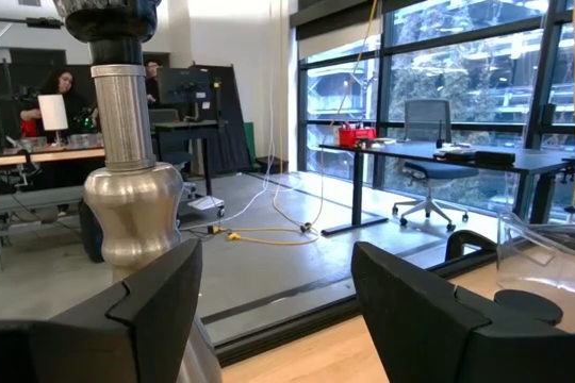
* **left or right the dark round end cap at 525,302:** right
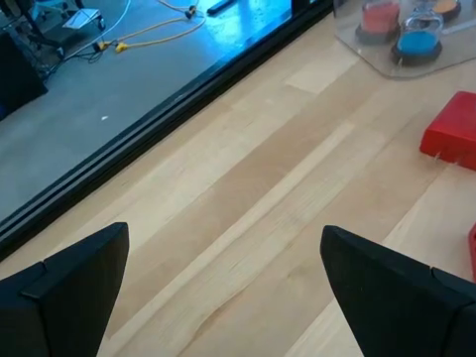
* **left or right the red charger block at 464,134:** right
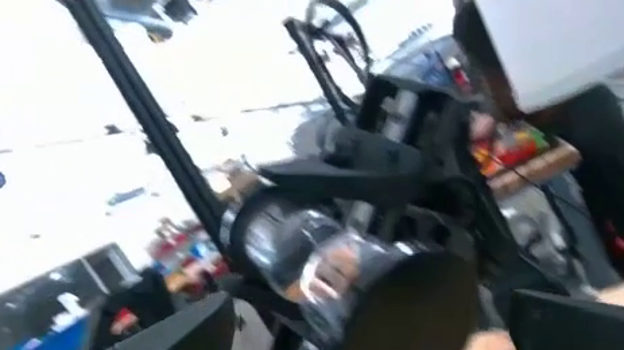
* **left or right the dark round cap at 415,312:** right
